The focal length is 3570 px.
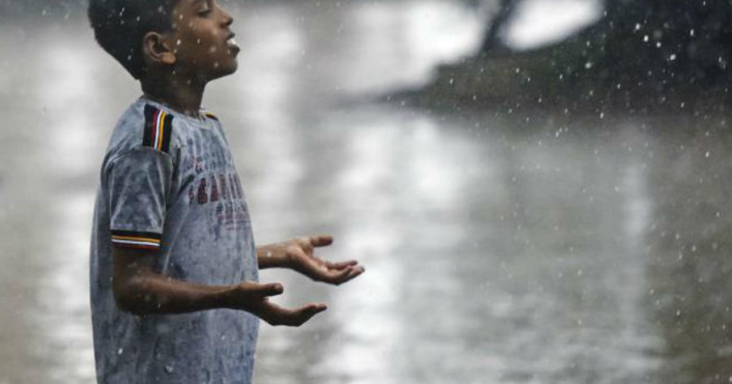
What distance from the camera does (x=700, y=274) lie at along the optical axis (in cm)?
1672

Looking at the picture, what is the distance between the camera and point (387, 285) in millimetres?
16736

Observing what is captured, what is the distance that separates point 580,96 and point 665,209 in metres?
12.1

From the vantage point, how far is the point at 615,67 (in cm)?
3547

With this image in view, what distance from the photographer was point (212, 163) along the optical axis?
6429 mm

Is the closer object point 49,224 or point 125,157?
point 125,157

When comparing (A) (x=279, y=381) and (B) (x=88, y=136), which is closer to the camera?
(A) (x=279, y=381)

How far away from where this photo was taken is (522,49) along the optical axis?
34.8 metres

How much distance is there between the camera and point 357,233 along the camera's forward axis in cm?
1967

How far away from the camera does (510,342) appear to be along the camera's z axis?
46.9ft

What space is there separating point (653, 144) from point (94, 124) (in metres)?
6.36

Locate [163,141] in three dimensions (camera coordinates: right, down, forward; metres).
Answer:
(-0.36, -0.09, 6.28)

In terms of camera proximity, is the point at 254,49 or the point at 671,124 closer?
the point at 671,124

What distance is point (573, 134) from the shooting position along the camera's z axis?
28577 millimetres

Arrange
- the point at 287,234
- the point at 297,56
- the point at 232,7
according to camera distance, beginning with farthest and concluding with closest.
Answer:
the point at 232,7
the point at 297,56
the point at 287,234

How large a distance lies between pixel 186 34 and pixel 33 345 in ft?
26.6

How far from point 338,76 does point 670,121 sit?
33.2 feet

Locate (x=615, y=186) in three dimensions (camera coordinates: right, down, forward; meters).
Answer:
(1.61, -0.04, 23.02)

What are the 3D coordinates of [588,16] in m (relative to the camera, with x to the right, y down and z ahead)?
(2.38, -1.87, 38.18)

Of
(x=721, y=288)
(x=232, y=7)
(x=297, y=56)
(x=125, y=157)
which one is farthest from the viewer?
(x=232, y=7)

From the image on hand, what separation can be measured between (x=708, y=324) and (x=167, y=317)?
8.38m

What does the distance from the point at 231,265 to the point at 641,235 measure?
41.8 ft

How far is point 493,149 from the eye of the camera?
27.0 metres
